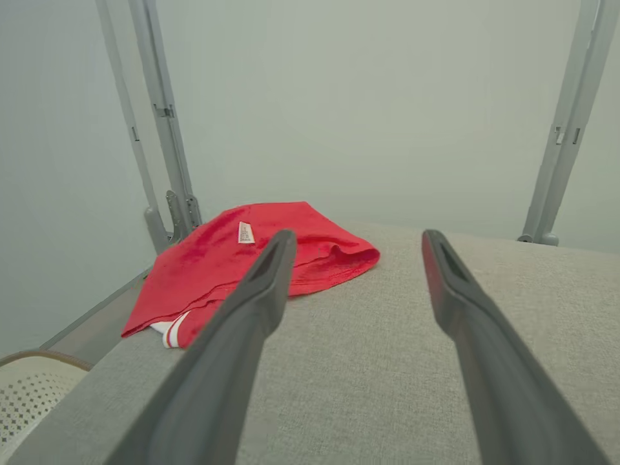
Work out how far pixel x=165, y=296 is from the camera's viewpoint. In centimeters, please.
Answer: Roughly 39.8 cm.
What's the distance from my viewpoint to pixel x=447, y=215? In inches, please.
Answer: Approximately 30.7 in.
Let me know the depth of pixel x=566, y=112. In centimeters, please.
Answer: I'd estimate 58.7 cm.
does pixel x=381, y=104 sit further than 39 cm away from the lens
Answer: Yes
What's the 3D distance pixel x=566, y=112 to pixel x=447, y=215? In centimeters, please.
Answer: Estimated: 33.7 cm.
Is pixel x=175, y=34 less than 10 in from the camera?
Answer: No
